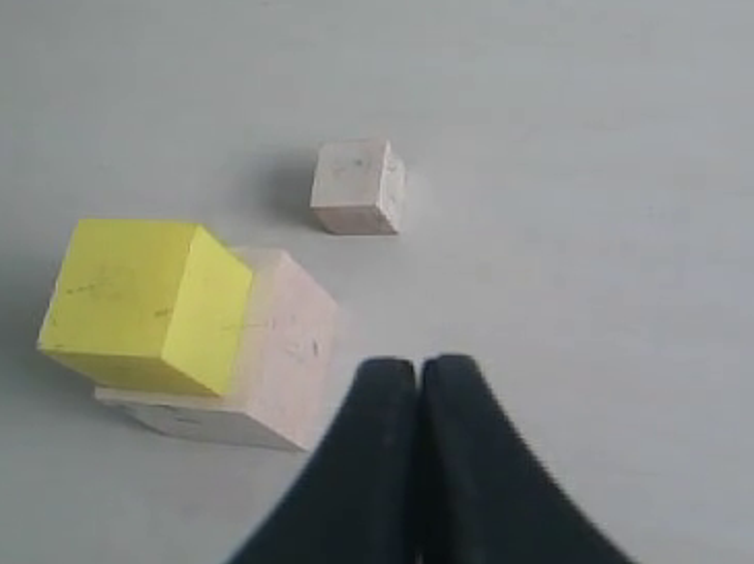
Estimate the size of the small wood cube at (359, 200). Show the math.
Actual size ≈ 5.2 cm
Edge pixels: (359, 141), (359, 234)
Size in pixels = 234 - 141 = 93 px
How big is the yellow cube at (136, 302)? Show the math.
Actual size ≈ 8.3 cm
Edge pixels: (55, 284), (243, 326)
Size in pixels = sqrt((243 - 55)^2 + (326 - 284)^2) = 193 px
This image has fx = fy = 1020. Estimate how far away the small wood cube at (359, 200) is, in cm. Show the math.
Distance = focal length * actual size / size in pixels = 1020 * 5.2 / 93 = 57.0 cm
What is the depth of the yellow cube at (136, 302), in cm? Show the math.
Distance = focal length * actual size / size in pixels = 1020 * 8.3 / 193 = 43.9 cm
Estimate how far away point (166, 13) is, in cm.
70.3
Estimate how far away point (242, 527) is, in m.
0.51
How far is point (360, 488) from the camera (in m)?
0.09
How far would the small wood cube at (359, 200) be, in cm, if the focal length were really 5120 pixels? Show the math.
Distance = focal length * actual size / size in pixels = 5120 * 5.2 / 93 = 286.3 cm
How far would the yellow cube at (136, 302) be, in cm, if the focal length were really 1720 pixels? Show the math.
Distance = focal length * actual size / size in pixels = 1720 * 8.3 / 193 = 74.0 cm
